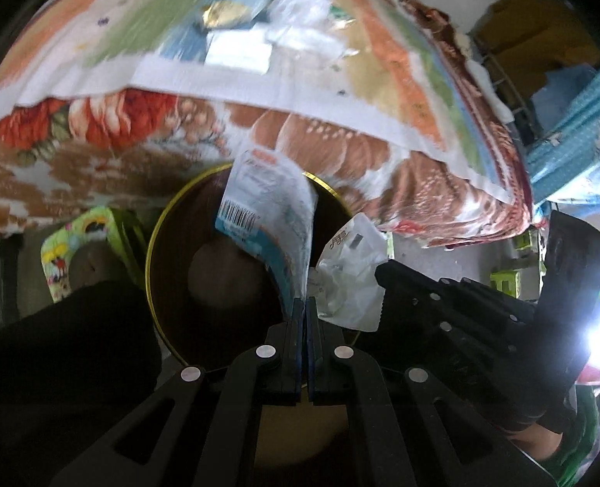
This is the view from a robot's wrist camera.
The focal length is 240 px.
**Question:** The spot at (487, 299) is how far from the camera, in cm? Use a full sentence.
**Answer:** The z-distance from the camera to the spot at (487, 299) is 12.6 centimetres.

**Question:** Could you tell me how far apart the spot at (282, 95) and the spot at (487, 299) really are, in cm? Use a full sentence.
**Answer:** Measured in 3D, the distance from the spot at (282, 95) to the spot at (487, 299) is 24.9 centimetres.

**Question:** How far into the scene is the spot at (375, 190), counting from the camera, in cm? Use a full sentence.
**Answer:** From the viewpoint of this photo, the spot at (375, 190) is 31.7 centimetres away.

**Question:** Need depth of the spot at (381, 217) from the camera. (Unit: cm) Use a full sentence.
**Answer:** In this image, the depth of the spot at (381, 217) is roughly 40.9 centimetres.

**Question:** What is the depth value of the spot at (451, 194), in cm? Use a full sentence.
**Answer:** The spot at (451, 194) sits 34.5 centimetres from the camera.

